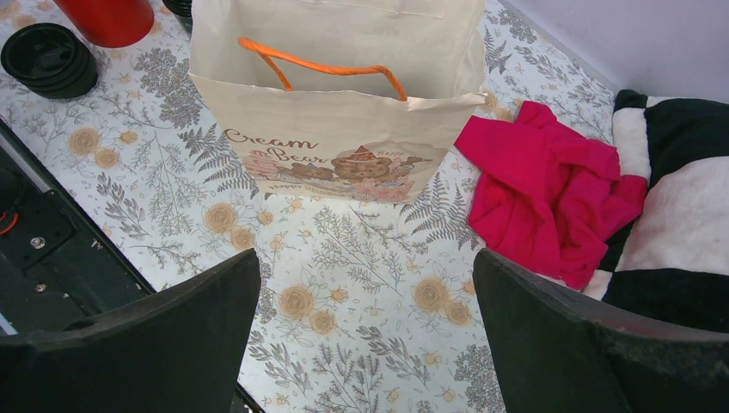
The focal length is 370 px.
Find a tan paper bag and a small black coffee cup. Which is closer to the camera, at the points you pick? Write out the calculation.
Tan paper bag: at (342, 139), depth ≈ 30.9 cm
Small black coffee cup: at (46, 58), depth ≈ 48.4 cm
Compare the depths: 30.9 < 48.4
Closer to the camera: tan paper bag
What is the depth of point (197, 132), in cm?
51.5
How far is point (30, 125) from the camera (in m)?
0.494
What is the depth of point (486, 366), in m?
0.463
